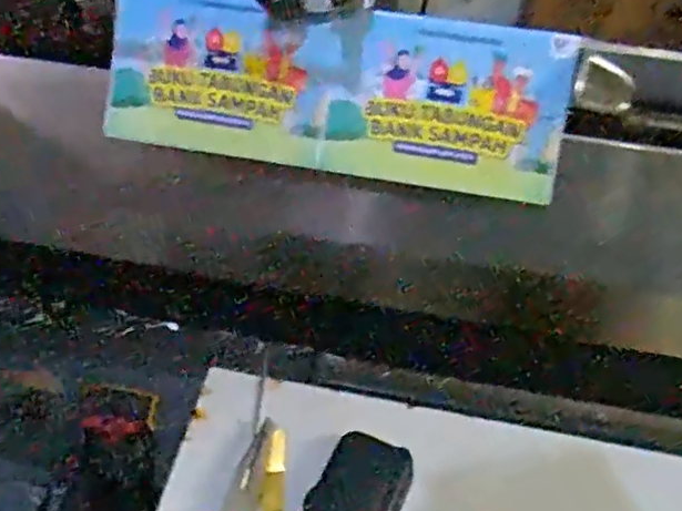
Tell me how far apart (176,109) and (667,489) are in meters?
0.418

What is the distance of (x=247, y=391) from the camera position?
1.553 feet

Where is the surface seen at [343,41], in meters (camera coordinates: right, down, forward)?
(0.001, -0.142, 0.462)

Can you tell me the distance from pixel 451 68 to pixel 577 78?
0.264ft

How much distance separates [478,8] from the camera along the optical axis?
1004 mm

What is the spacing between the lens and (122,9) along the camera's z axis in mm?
479

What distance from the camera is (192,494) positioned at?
41.7cm

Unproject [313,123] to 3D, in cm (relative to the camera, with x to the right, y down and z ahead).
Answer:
(-1.9, -9.0, 47.8)

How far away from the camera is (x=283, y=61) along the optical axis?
0.475 m

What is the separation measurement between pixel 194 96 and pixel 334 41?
0.106 m

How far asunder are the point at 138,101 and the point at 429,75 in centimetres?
20.6

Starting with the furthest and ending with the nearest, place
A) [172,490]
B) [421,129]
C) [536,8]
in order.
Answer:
1. [536,8]
2. [421,129]
3. [172,490]

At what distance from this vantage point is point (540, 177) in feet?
1.528

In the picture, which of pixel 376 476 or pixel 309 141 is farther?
pixel 309 141

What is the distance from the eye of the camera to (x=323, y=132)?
1.567 ft

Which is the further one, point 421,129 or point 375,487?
point 421,129

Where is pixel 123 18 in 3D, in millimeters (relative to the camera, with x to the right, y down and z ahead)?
(-151, -165, 481)

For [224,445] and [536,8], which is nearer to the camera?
[224,445]

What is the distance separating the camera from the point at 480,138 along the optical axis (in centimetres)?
47.0

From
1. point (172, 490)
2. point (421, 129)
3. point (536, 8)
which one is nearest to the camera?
point (172, 490)

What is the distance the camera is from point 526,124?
0.463 metres

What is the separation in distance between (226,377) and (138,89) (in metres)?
0.213

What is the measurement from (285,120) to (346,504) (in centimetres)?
25.3
